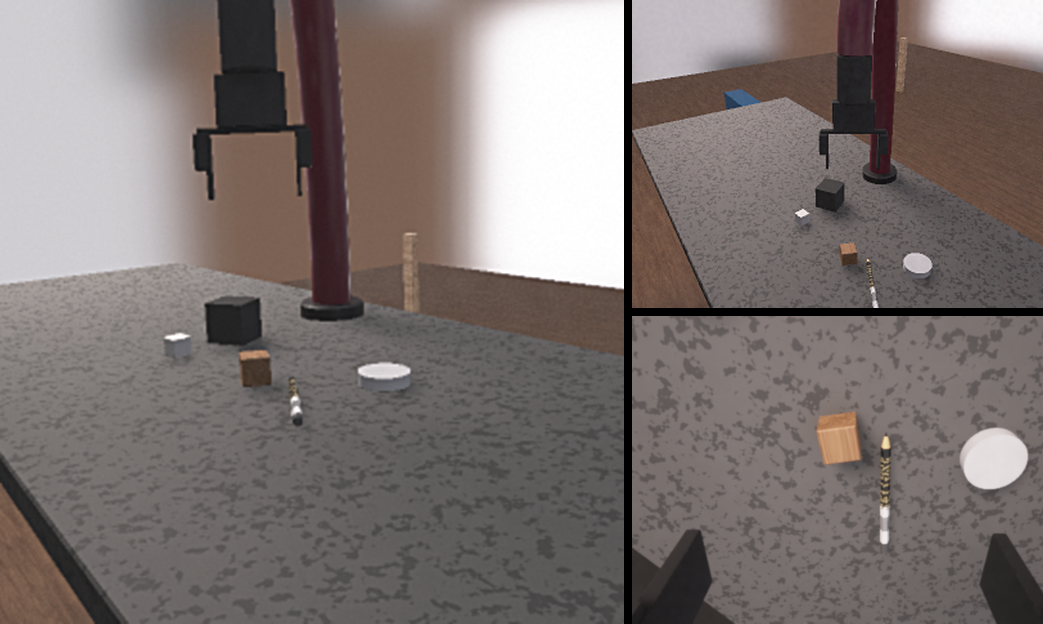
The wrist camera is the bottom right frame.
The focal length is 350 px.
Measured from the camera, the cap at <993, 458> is 27 cm away.
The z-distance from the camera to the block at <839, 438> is 25 cm.
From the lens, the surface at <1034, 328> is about 23 cm away.
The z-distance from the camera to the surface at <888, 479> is 29 cm.
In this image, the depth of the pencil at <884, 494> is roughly 30 cm.
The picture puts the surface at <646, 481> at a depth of 31 cm.
